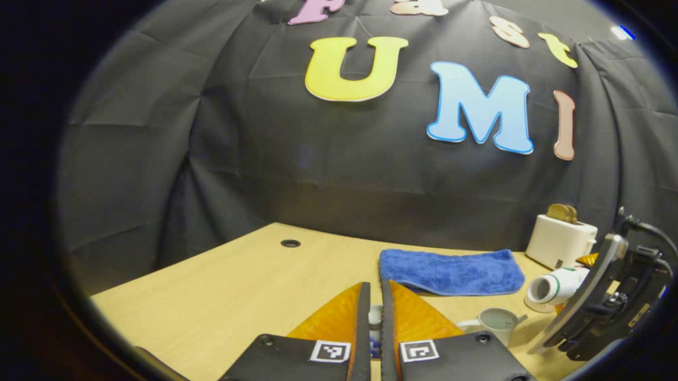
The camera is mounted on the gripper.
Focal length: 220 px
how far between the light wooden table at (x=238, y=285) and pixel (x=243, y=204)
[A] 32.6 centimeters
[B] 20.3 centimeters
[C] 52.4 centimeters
C
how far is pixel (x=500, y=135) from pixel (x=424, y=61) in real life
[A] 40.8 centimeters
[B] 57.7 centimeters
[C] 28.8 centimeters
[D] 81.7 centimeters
A
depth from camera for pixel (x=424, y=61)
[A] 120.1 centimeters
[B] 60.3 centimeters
B
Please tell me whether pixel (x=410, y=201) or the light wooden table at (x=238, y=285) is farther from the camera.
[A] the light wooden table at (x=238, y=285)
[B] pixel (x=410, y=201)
B
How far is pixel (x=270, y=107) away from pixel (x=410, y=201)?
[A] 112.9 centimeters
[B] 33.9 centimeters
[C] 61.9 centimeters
C
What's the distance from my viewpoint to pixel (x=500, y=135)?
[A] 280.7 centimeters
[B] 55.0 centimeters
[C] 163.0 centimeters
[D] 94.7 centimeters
B
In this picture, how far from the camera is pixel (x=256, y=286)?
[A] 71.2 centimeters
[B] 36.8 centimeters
B
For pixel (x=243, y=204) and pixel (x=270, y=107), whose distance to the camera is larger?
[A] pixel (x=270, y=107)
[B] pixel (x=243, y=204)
B
